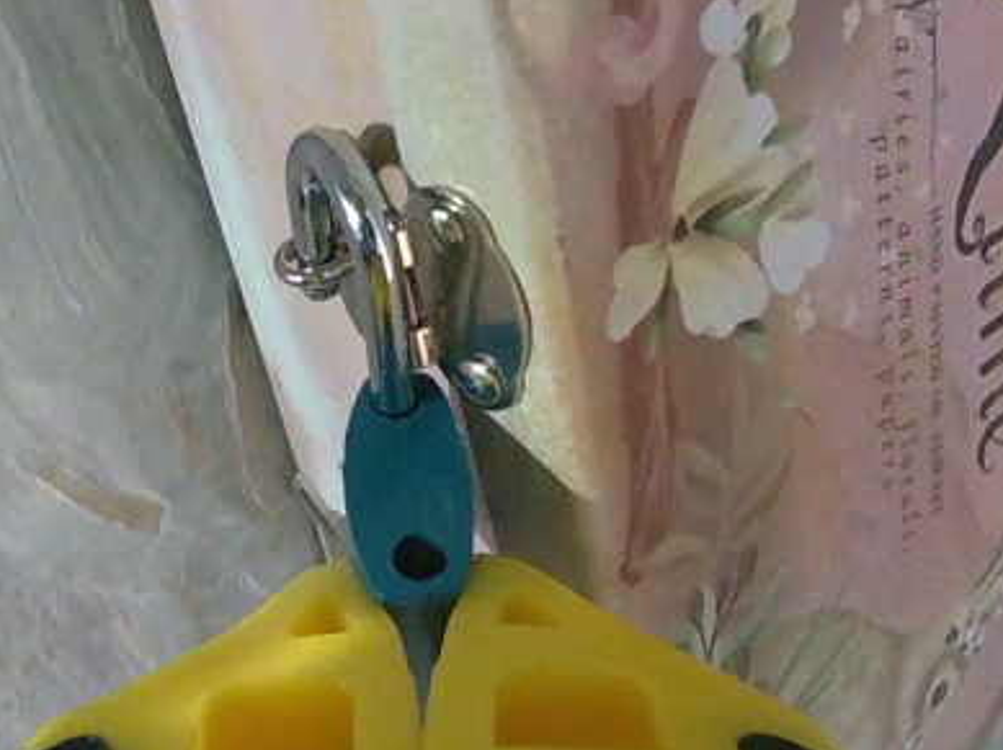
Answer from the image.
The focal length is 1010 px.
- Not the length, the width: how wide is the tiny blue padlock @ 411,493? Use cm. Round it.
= 1
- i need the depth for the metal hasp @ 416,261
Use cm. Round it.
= 9
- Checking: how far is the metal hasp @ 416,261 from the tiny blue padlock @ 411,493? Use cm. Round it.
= 2
